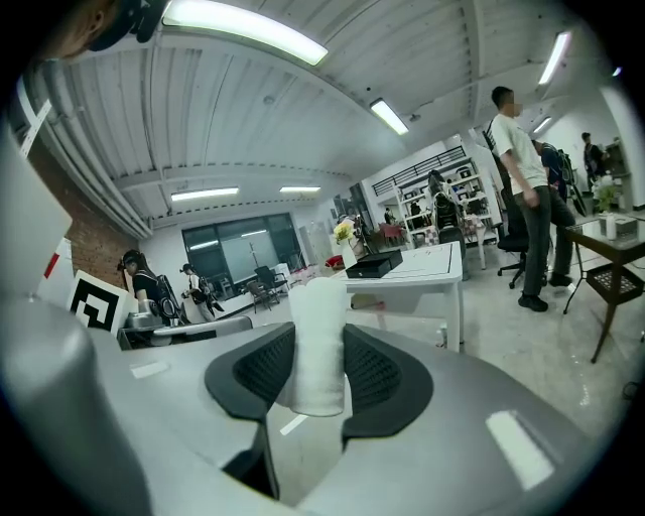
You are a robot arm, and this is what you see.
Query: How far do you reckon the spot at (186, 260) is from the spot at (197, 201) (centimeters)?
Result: 155.8 centimeters
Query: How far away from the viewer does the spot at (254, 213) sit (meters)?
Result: 4.652 meters
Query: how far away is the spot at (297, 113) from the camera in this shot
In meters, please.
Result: 1.710 meters
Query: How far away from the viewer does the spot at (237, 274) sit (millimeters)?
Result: 4068 millimeters
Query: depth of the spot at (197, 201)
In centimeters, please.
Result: 289.9 centimeters
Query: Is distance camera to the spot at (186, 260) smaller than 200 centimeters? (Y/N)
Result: N
